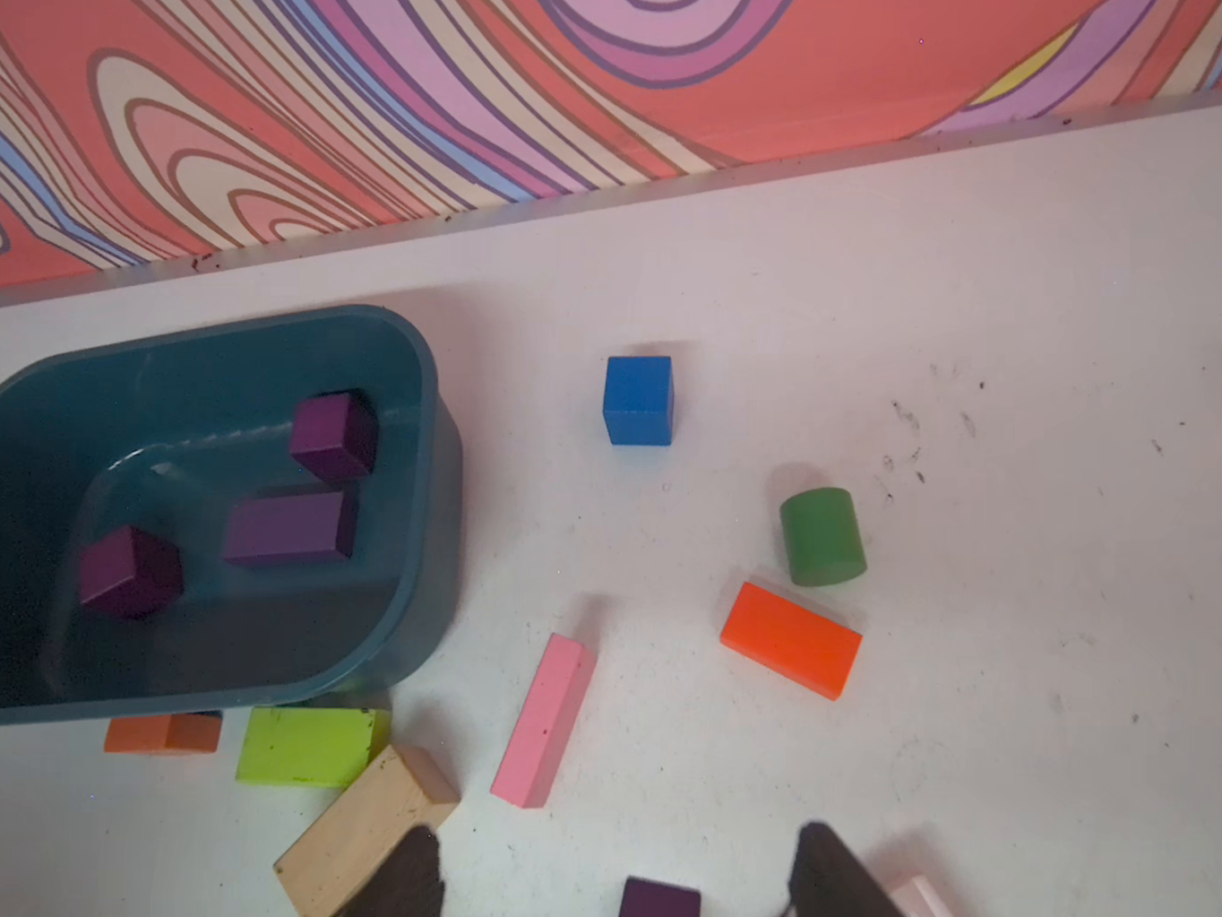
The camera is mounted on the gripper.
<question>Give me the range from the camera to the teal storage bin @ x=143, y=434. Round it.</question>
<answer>13 inches</answer>
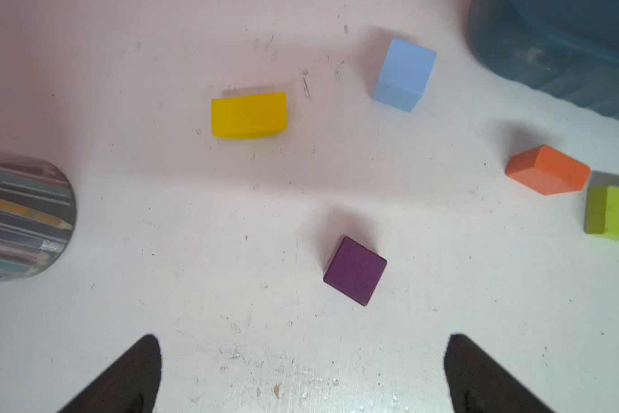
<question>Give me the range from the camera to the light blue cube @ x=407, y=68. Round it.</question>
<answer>8 inches</answer>
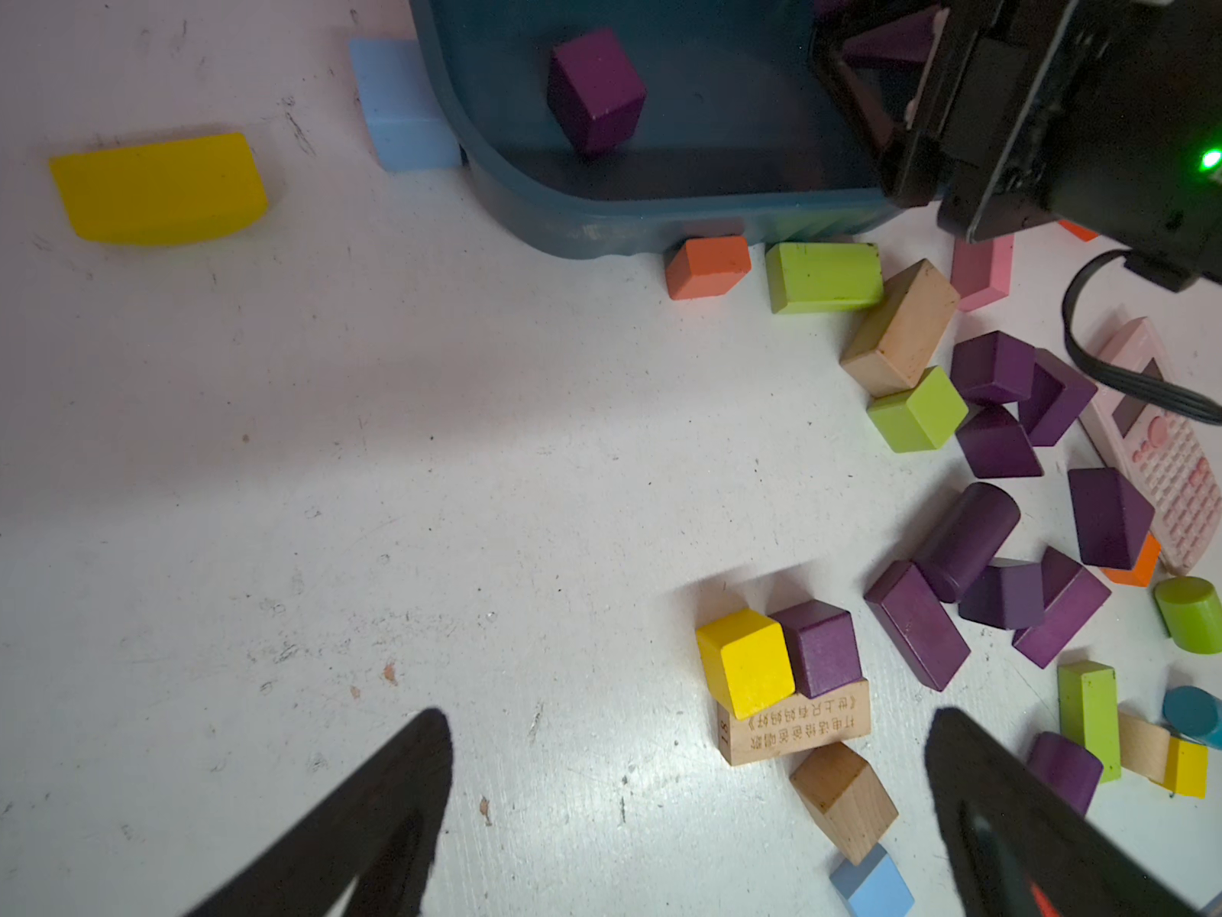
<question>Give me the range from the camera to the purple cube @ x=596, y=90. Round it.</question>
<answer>8 inches</answer>
